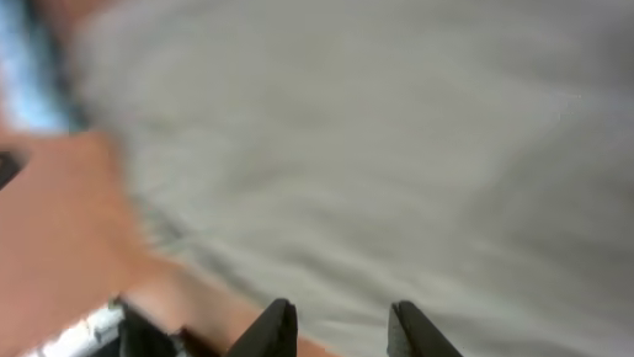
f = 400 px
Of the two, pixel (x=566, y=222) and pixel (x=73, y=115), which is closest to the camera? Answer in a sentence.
Between pixel (x=73, y=115) and pixel (x=566, y=222), the nearer to the camera turns out to be pixel (x=566, y=222).
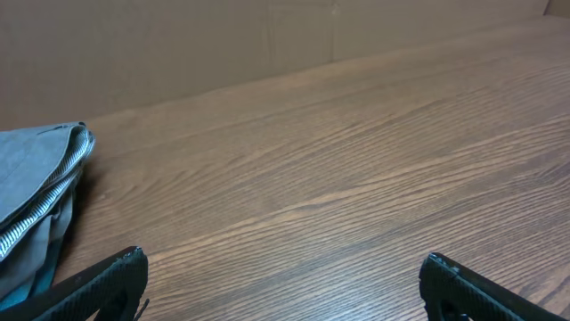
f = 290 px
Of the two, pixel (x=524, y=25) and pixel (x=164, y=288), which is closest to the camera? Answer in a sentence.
Between pixel (x=164, y=288) and pixel (x=524, y=25), the nearer to the camera turns out to be pixel (x=164, y=288).
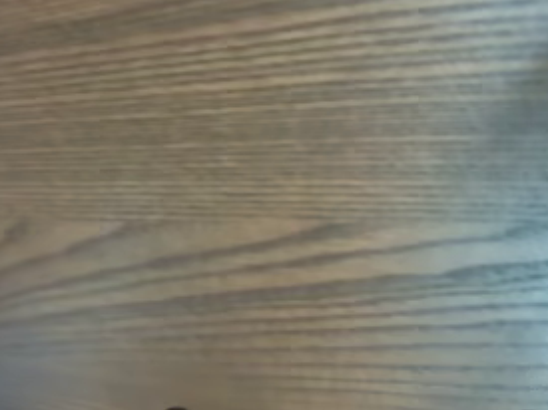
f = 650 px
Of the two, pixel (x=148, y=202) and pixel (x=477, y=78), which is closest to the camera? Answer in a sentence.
Between pixel (x=477, y=78) and pixel (x=148, y=202), the nearer to the camera turns out to be pixel (x=477, y=78).
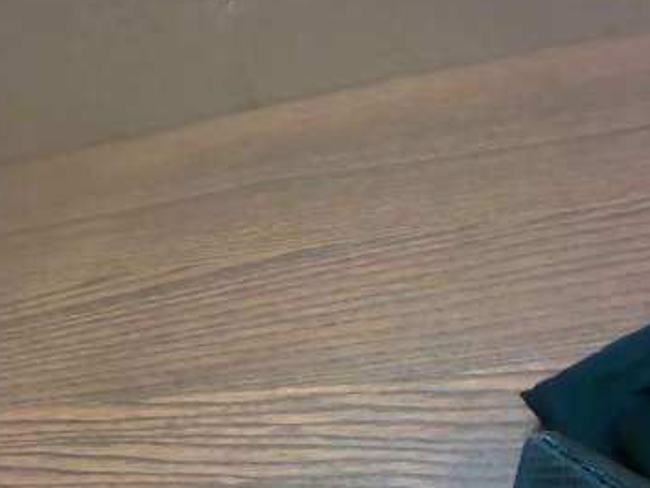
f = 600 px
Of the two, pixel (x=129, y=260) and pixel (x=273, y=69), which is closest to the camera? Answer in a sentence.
Between pixel (x=273, y=69) and pixel (x=129, y=260), the nearer to the camera turns out to be pixel (x=129, y=260).
